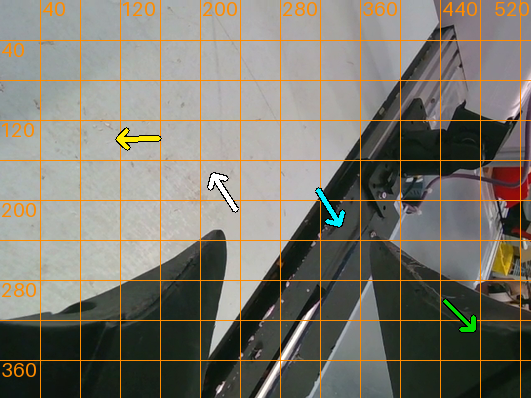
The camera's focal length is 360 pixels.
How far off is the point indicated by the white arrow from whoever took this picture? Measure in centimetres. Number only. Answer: 30.3
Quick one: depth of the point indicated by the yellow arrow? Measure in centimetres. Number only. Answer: 25.2
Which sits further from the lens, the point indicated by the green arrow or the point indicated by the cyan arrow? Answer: point indicated by the cyan arrow
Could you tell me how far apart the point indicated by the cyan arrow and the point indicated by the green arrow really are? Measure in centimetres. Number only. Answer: 36.6
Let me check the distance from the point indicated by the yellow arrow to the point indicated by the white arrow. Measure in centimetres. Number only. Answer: 7.9
